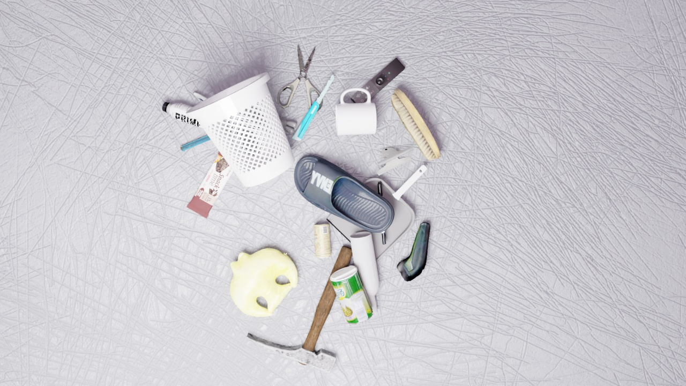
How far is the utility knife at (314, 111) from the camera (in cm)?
117.9
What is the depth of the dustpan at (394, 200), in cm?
119.2
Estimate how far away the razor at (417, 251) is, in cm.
119.2
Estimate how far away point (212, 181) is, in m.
1.173
